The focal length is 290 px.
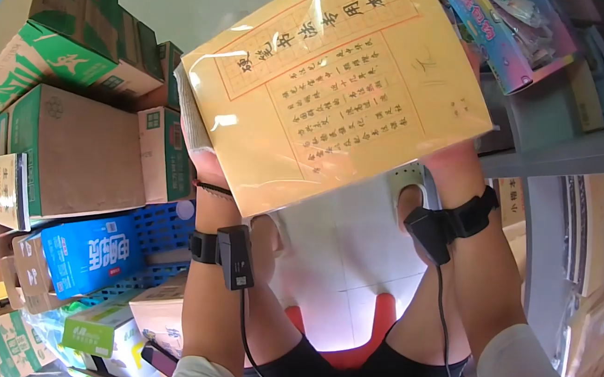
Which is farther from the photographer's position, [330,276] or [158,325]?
[330,276]

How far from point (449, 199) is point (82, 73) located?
64.4 cm

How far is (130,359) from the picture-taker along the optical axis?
0.554 metres

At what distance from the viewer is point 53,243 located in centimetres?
52.4

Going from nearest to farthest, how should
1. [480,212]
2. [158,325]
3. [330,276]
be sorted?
1. [480,212]
2. [158,325]
3. [330,276]

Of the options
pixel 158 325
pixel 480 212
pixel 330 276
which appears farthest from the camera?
pixel 330 276

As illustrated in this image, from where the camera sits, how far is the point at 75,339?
535 millimetres

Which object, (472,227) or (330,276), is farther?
(330,276)

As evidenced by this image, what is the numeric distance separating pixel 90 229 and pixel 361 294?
869 mm

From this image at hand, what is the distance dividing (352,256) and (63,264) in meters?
0.860

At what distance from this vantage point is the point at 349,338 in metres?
0.886

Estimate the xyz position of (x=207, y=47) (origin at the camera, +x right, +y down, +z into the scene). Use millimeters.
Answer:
(-95, -144, 253)

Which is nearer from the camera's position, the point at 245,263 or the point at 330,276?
the point at 245,263

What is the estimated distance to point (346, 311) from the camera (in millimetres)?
886

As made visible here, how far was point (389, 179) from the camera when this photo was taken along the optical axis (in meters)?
0.829

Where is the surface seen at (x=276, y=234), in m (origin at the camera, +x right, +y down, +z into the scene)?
(-0.076, 0.137, 0.841)

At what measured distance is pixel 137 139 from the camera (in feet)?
2.014

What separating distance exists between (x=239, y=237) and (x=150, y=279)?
2.923 ft

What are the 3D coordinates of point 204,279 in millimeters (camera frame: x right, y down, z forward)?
(-112, 108, 308)

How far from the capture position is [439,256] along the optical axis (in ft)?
0.945

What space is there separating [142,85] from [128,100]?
57 mm

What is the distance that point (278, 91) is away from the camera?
24.6cm

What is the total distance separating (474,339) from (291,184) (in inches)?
11.53
